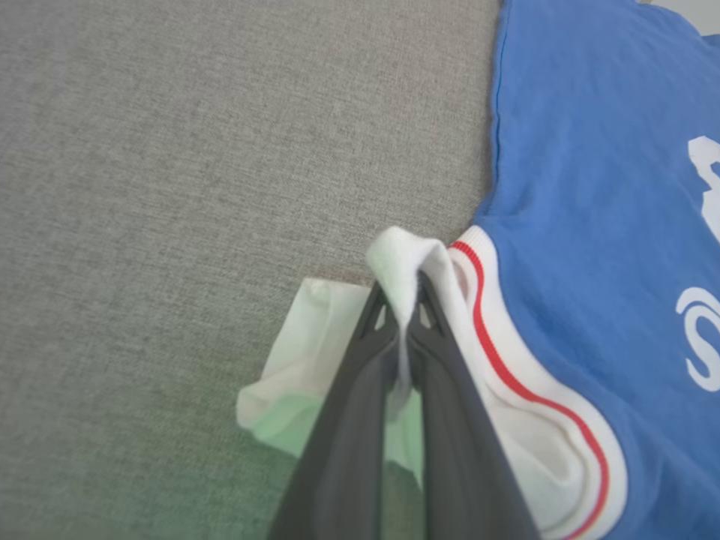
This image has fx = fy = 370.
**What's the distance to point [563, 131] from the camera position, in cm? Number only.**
16.4

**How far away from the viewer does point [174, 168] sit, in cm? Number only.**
13.0

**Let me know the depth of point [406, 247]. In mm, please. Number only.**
90

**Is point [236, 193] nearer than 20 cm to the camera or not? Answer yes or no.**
yes

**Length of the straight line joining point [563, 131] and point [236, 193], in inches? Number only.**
5.9

